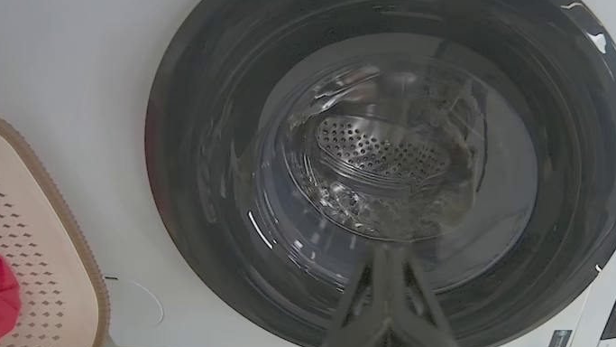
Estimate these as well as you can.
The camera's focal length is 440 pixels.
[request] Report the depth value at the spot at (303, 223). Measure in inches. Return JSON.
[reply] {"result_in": 21.2}
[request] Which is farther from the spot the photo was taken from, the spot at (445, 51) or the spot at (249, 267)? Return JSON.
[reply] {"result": "spot at (249, 267)"}
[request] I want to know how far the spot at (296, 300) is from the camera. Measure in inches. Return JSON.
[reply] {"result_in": 21.5}
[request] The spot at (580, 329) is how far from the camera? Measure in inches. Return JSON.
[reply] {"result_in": 20.8}
